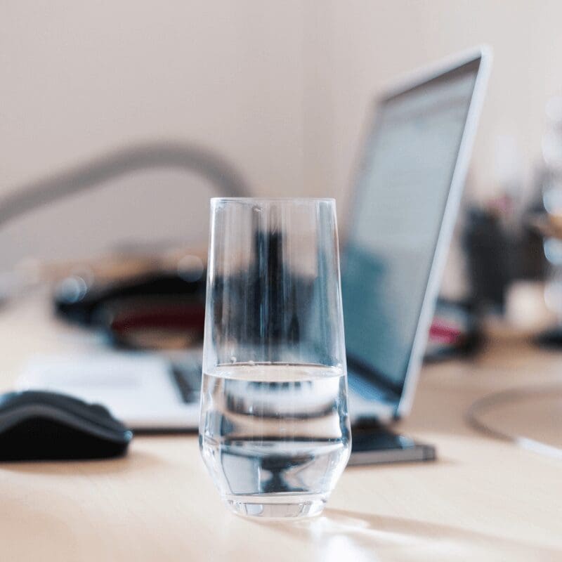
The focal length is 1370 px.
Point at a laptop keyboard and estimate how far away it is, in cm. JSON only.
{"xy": [187, 379], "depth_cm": 93.2}
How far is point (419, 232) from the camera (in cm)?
82.4
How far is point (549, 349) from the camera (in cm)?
116.3
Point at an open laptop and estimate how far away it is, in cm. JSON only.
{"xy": [369, 263], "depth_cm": 93.3}
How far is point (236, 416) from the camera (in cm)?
62.7
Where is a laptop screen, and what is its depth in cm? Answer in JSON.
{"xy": [401, 220], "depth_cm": 87.4}
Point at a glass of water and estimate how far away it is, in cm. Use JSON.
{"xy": [272, 355], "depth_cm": 63.2}
